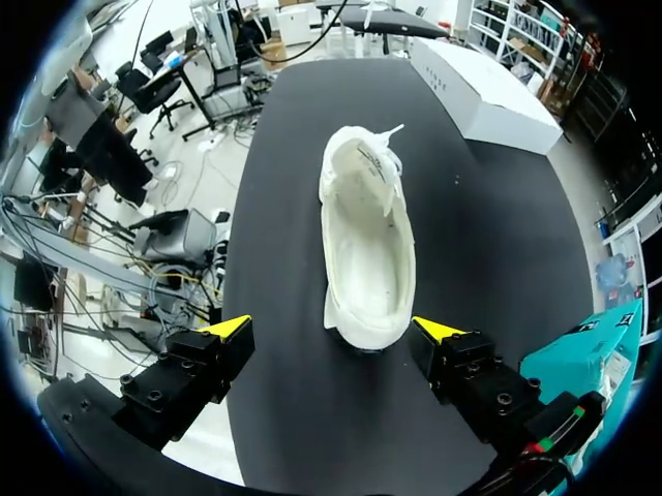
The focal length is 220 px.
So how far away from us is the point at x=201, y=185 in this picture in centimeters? ~133 cm.
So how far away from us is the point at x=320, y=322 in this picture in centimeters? ~25 cm.
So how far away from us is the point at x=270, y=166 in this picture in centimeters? ~34 cm.
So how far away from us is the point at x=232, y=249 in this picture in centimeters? ~29 cm.
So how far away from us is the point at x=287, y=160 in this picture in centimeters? ~34 cm.
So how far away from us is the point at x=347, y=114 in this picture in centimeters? ~37 cm.
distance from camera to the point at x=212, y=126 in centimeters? ~151 cm.
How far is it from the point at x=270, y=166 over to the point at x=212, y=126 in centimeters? ~176 cm.
